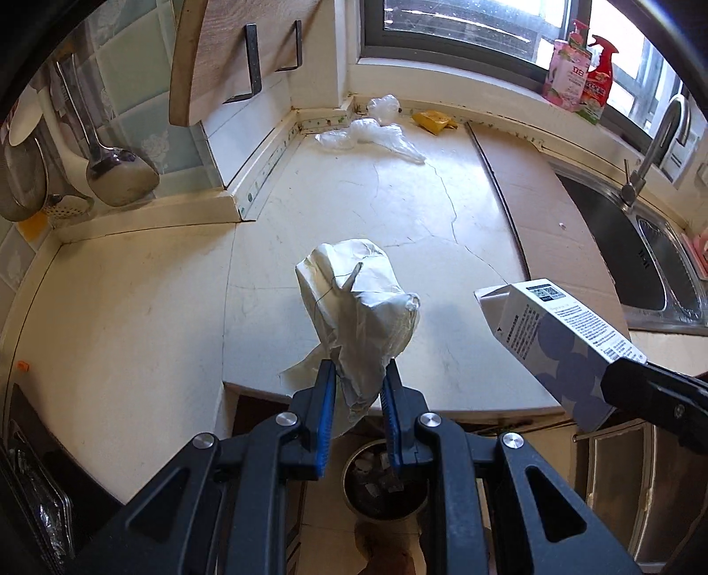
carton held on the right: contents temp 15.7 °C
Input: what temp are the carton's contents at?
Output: 15.7 °C
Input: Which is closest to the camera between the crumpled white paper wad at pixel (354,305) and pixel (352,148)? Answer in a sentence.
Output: The crumpled white paper wad at pixel (354,305) is nearer the lens.
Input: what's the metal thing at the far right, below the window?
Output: a kitchen sink with a tap
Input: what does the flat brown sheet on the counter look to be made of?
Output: It looks like cardboard.
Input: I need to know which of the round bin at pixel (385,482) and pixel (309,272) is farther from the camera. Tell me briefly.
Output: The round bin at pixel (385,482).
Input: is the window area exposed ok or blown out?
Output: The view through the window is partly blown out by bright daylight.
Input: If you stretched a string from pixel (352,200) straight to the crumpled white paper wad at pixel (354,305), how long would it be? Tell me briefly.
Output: Roughly 23.0 cm.
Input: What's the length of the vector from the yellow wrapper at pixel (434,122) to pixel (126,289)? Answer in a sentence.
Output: I get 53.6 cm.
